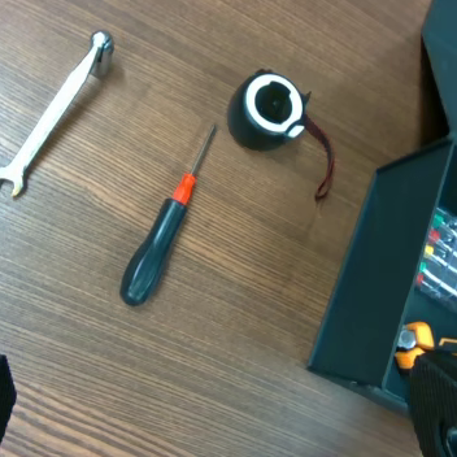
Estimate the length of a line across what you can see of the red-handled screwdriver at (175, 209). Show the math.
Actual span: about 14.8 cm
Endpoints: (128, 304), (216, 128)
Apparent span = sqrt((216 - 128)^2 + (304 - 128)^2) = 197 px
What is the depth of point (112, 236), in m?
0.29
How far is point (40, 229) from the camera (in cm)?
27.8
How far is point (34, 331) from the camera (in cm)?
26.6
